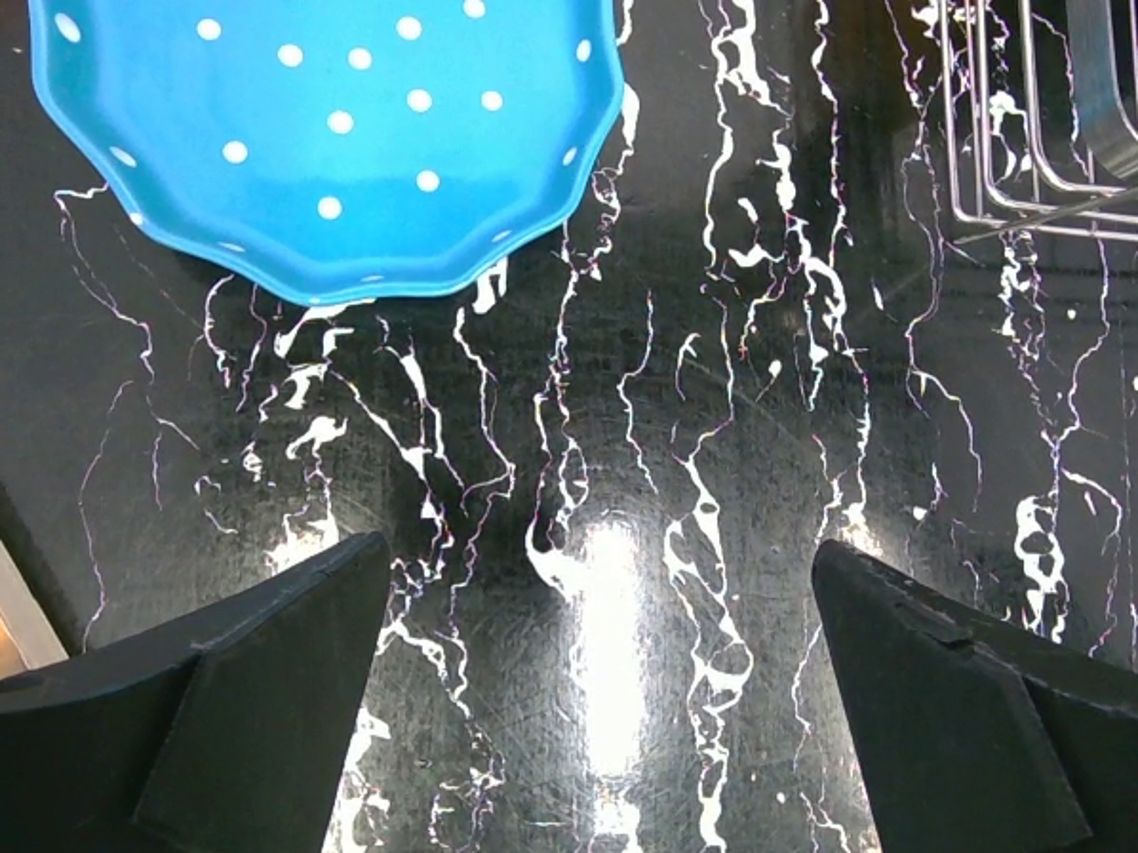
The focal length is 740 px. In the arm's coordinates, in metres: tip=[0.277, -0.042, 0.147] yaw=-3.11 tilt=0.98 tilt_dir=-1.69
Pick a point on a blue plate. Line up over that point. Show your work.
Blue plate: at (343, 134)
Going straight down, the gripper lands at: (524, 549)
Offset right in the picture: about -0.072 m
Offset up in the picture: about 0.148 m
Picture right, in the arm's axes = (cos(yaw), sin(yaw)) = (cos(-3.11), sin(-3.11)) = (-1.000, -0.032)
Picture up, in the arm's axes = (-sin(yaw), cos(yaw)) = (0.032, -1.000)
Move = offset right * picture right + offset up * picture up = -0.072 * (-1.000, -0.032) + 0.148 * (0.032, -1.000) = (0.077, -0.146) m
New position = tip + move = (0.277, -0.042) + (0.077, -0.146) = (0.354, -0.188) m
Length of the move = sqrt(0.077^2 + (-0.146)^2) = 0.165 m
Lined up already (within 0.02 m)? 0.165 >= 0.02, so no
